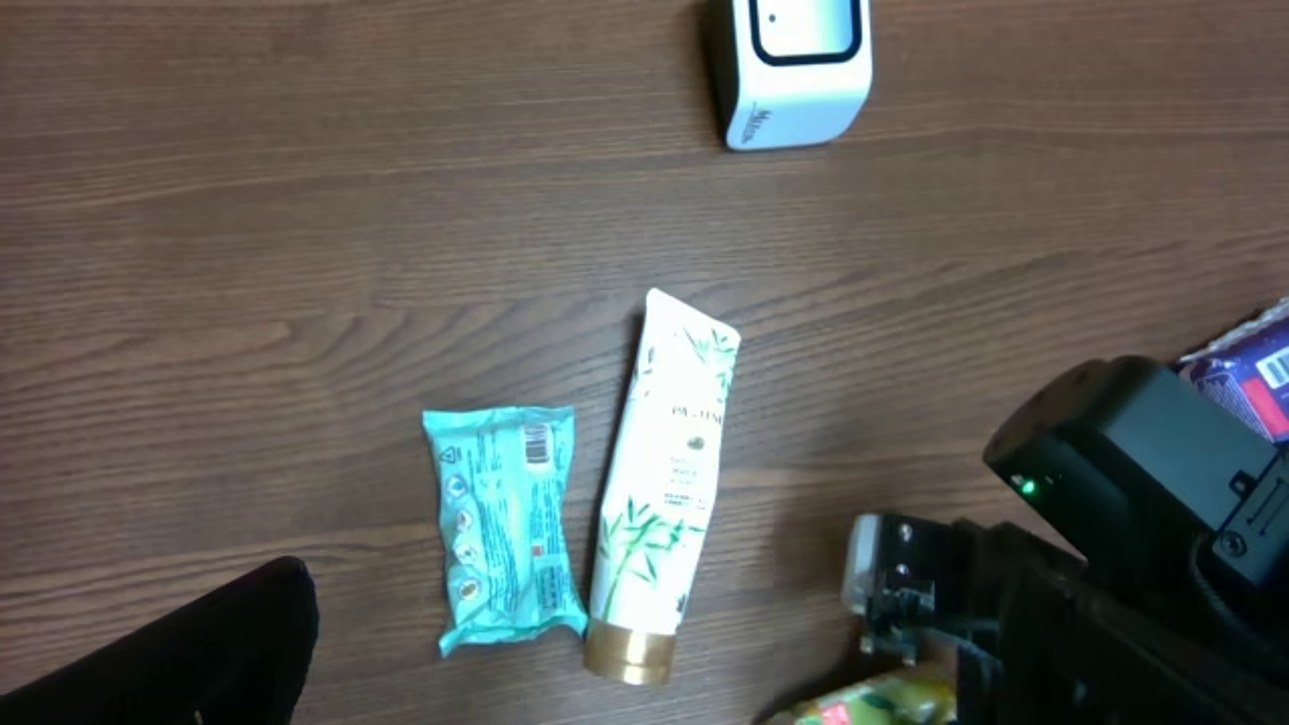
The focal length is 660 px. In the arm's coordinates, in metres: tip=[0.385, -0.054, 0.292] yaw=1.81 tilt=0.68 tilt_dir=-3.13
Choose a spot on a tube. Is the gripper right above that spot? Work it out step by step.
Tube: at (659, 490)
Spot straight below the gripper: (555, 526)
Error right in the picture ≈ 0.056 m
Error up in the picture ≈ 0.019 m
Picture right, in the arm's axes = (cos(yaw), sin(yaw)) = (cos(1.81), sin(1.81)) = (-0.237, 0.972)
Picture up, in the arm's axes = (-sin(yaw), cos(yaw)) = (-0.972, -0.237)
Move = error right × picture right + error up × picture up = 0.056 × (-0.237, 0.972) + 0.019 × (-0.972, -0.237) = (-0.032, 0.050) m
Goal = tip + move = (0.385, -0.054) + (-0.032, 0.050) = (0.353, -0.004) m
Length of the move = √((-0.032)² + 0.050²) = 0.059 m
Lined up (within 0.02 m)? 0.059 ≥ 0.02, so no
